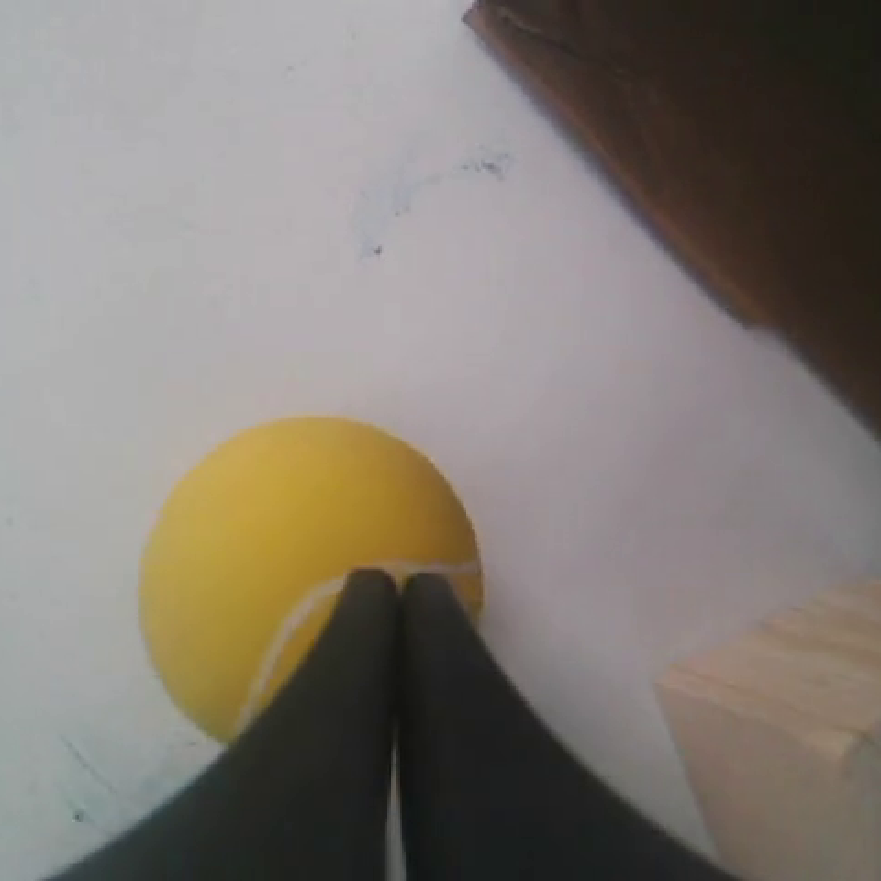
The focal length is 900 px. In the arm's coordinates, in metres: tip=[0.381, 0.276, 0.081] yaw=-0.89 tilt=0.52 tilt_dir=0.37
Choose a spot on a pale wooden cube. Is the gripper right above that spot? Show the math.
Pale wooden cube: at (832, 729)
Going straight down, the gripper lands at: (332, 600)
Offset right in the picture ≈ 0.077 m
Offset up in the picture ≈ -0.016 m
Picture right, in the arm's axes = (cos(yaw), sin(yaw)) = (cos(-0.89), sin(-0.89)) = (0.629, -0.777)
Picture up, in the arm's axes = (-sin(yaw), cos(yaw)) = (0.777, 0.629)
Move = offset right × picture right + offset up × picture up = 0.077 × (0.629, -0.777) + (-0.016) × (0.777, 0.629) = (0.036, -0.070) m
Goal = tip + move = (0.381, 0.276) + (0.036, -0.070) = (0.417, 0.206) m
Length of the move = √(0.036² + (-0.070)²) = 0.079 m
Lined up (within 0.02 m)? 0.079 ≥ 0.02, so no
